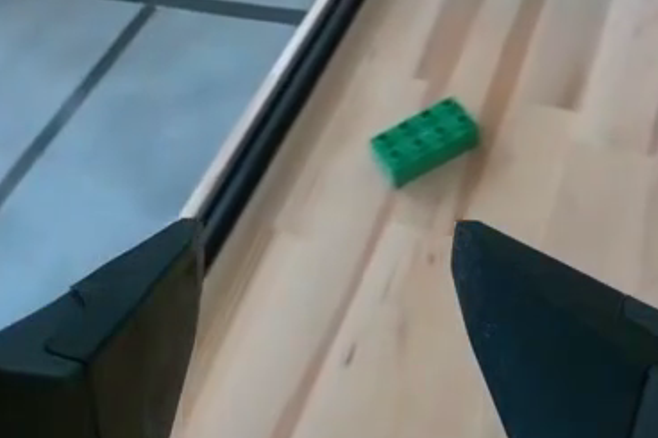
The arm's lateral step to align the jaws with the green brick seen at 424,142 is 7.7cm to the right.
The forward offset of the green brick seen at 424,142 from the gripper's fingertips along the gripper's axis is 25.2cm.
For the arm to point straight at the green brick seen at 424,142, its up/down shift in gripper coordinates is 6.7cm down.
